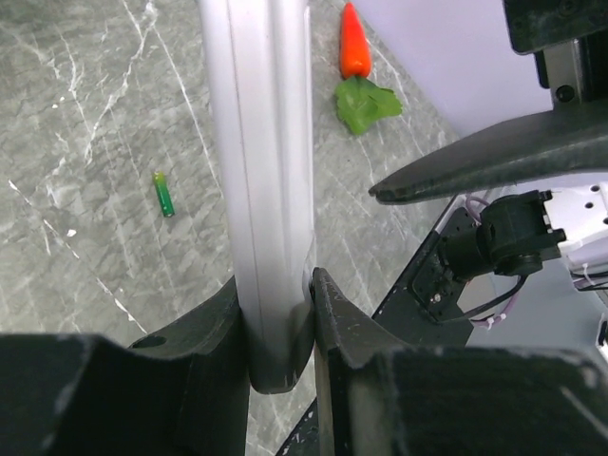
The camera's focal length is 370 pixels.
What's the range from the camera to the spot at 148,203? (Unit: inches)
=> Close to 13.4 inches.
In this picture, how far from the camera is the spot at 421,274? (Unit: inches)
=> I'd say 18.8 inches.
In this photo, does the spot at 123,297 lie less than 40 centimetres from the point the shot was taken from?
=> Yes.
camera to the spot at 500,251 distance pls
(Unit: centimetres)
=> About 41.5 centimetres.
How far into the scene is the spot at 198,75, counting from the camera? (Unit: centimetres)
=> That's 42.1 centimetres.
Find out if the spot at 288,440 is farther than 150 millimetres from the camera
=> Yes.
